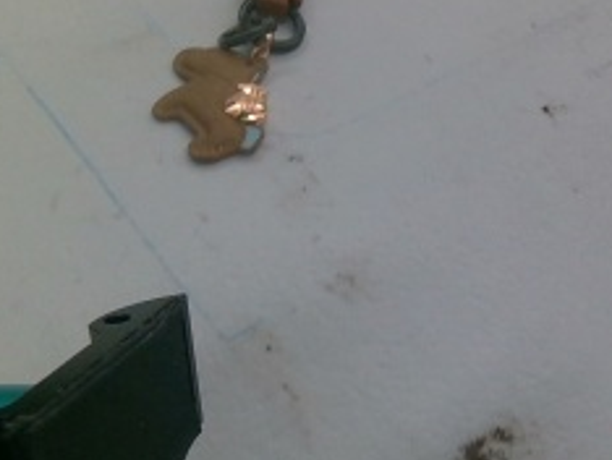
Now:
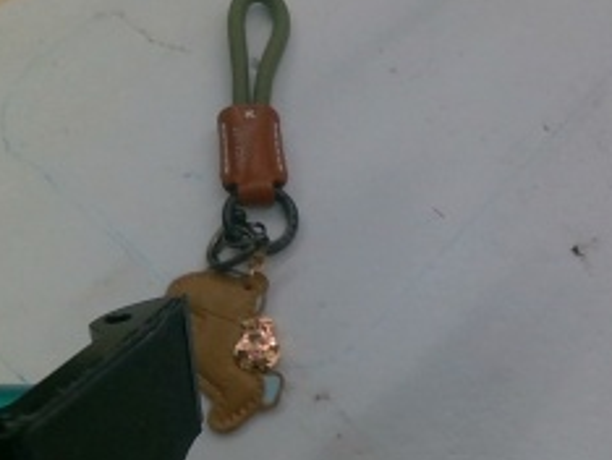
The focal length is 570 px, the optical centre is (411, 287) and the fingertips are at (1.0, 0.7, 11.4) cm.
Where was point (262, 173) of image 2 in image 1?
out of view
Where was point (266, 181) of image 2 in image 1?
out of view
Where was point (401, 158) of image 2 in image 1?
[403, 15]
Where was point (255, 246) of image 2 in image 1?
[260, 36]
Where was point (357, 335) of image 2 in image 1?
[337, 123]
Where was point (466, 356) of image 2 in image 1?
[434, 159]
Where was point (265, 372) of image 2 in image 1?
[249, 124]
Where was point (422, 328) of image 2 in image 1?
[398, 131]
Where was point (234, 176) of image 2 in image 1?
out of view
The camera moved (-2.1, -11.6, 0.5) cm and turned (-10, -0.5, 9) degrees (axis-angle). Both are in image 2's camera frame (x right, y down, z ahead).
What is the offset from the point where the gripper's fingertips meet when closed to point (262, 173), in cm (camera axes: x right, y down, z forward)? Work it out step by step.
Match in image 1: out of view, so can't triangulate
Depth ≈ 21.0 cm
Right of the camera = (x - centre x) × depth / focal length = (262 - 411) × 21.0 / 570 = -5.5 cm
Down from the camera = (y - centre y) × depth / focal length = (173 - 287) × 21.0 / 570 = -4.2 cm
Offset = (right, down, depth) - fingertips = (-5.5, -4.2, 21.0) - (1.0, 0.7, 11.4) = (-6.5, -4.9, 9.6) cm
Between the fingers? no
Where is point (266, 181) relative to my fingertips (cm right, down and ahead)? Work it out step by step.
Match in image 1: out of view, so can't triangulate
Depth ≈ 21.0 cm
Right of the camera = (x - centre x) × depth / focal length = (266 - 411) × 21.0 / 570 = -5.3 cm
Down from the camera = (y - centre y) × depth / focal length = (181 - 287) × 21.0 / 570 = -3.9 cm
Offset = (right, down, depth) - fingertips = (-5.3, -3.9, 21.0) - (1.0, 0.7, 11.4) = (-6.3, -4.6, 9.6) cm
Between the fingers? no
